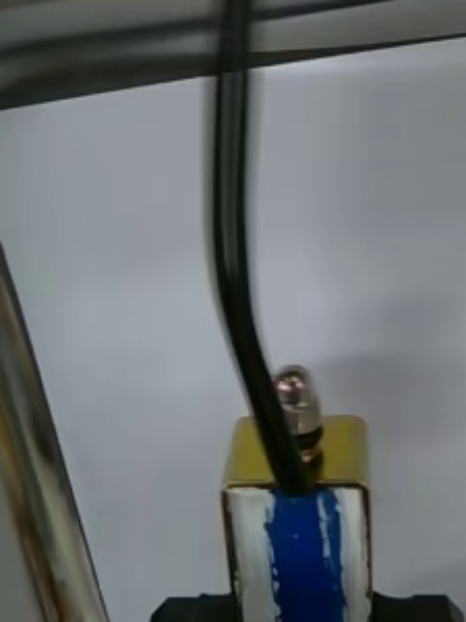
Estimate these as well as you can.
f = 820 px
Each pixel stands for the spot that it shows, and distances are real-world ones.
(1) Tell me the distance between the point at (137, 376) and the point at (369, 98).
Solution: 5.1 cm
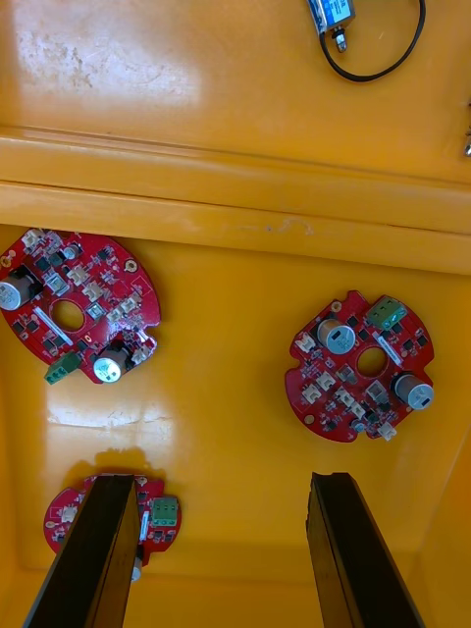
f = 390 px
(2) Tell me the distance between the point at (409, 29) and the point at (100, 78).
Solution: 14.6 cm
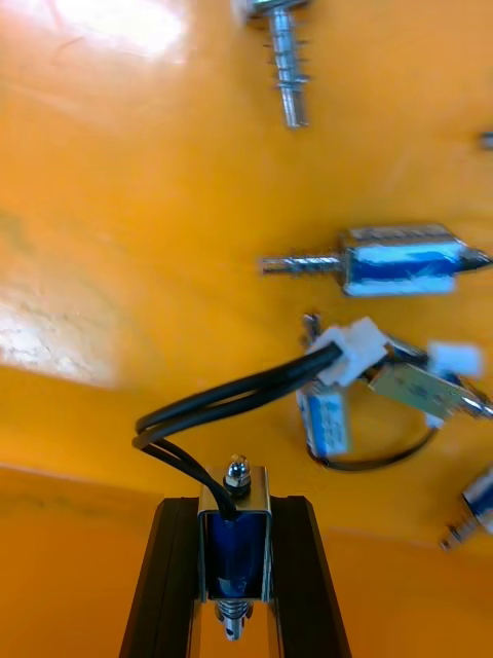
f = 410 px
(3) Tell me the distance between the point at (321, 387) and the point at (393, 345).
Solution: 2.7 cm
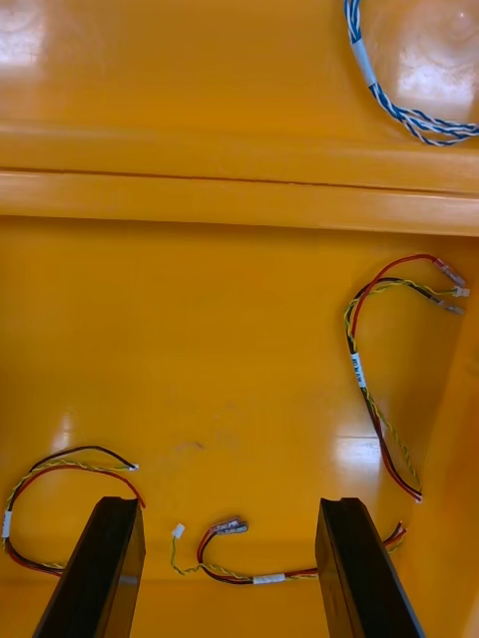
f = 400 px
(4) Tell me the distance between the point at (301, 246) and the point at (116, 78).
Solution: 12.0 cm
